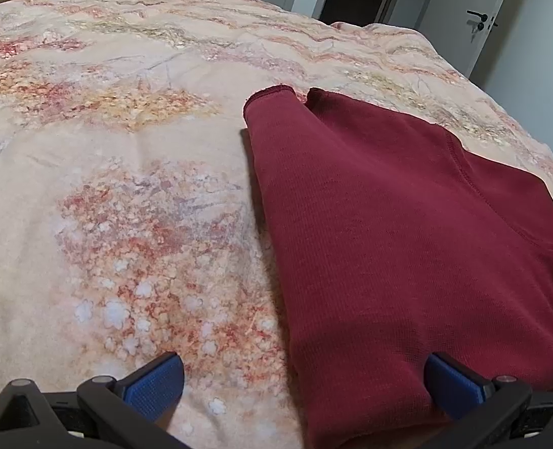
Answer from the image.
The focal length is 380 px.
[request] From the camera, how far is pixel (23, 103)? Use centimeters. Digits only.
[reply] 27.2
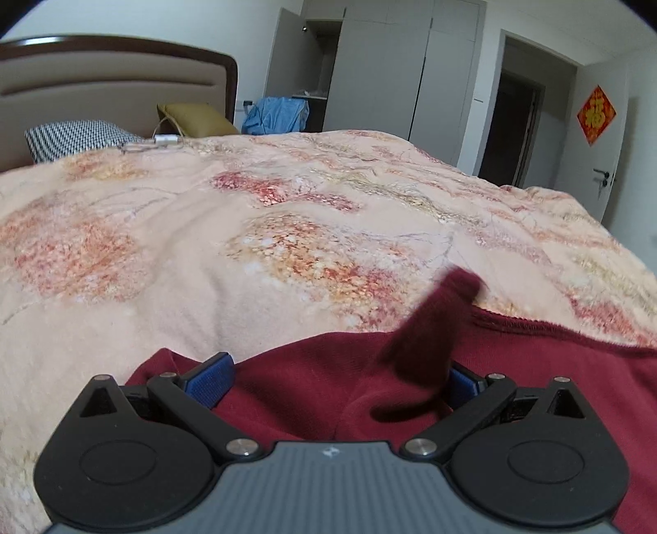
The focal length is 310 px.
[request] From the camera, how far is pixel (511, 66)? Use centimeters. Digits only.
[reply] 255.4
